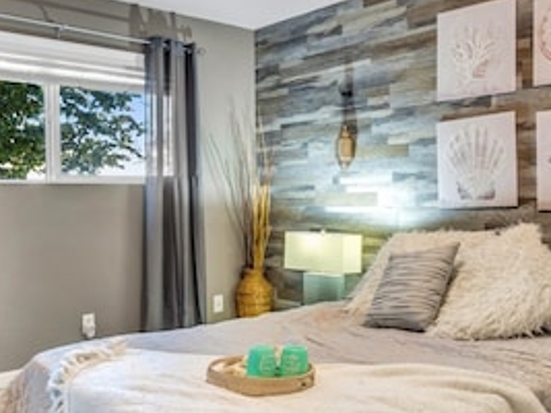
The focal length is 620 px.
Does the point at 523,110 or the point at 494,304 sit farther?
the point at 523,110

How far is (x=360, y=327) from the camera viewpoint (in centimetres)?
291

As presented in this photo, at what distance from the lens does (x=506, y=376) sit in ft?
6.46

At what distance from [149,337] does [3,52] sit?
2297 millimetres

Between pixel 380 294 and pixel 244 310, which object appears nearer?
pixel 380 294

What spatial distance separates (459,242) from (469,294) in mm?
398

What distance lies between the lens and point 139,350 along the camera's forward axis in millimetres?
2498

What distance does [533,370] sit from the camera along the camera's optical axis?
2.04 meters

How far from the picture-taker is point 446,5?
3640mm

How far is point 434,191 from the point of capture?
3.77 meters

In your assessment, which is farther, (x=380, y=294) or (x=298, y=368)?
(x=380, y=294)

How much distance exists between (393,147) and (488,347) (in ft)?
6.30

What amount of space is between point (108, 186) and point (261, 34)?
5.78 ft

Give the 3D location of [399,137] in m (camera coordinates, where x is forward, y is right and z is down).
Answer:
(3.98, 0.81, -0.45)

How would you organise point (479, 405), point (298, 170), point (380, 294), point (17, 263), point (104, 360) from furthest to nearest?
point (298, 170)
point (17, 263)
point (380, 294)
point (104, 360)
point (479, 405)

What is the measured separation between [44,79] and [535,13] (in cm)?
305

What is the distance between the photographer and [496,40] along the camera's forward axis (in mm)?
3380

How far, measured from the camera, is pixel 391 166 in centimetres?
404

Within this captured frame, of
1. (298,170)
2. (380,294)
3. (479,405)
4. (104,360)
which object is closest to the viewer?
(479,405)

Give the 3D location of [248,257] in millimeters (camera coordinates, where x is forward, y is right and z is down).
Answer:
(5061, -194, 404)

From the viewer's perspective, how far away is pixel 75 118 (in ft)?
14.4

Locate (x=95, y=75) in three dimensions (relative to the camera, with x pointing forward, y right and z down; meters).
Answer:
(4.40, -1.20, -0.89)

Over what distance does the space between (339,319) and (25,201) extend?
2.21 metres
